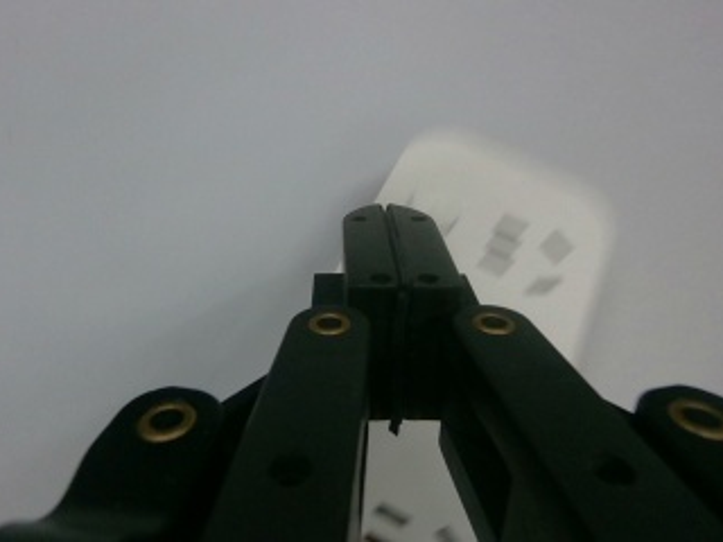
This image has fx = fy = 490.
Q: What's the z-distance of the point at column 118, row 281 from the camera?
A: 16.8 centimetres.
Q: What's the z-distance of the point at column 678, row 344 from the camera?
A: 17.4 centimetres.
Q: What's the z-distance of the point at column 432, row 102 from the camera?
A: 21.6 centimetres.
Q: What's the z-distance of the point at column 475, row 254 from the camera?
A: 15.0 centimetres.
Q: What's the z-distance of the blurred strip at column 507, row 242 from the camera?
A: 15.3 centimetres.
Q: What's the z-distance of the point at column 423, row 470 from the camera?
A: 12.2 centimetres.
